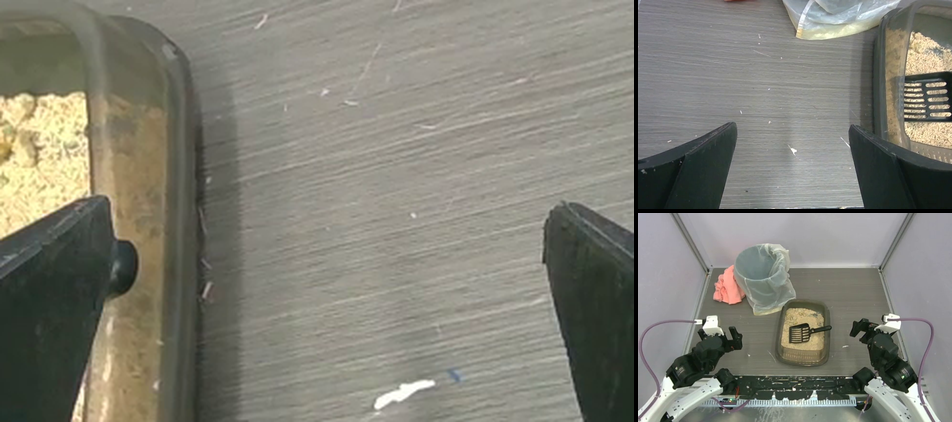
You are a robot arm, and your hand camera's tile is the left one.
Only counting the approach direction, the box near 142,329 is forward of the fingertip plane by 5.8 cm.
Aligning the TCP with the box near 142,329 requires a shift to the left.
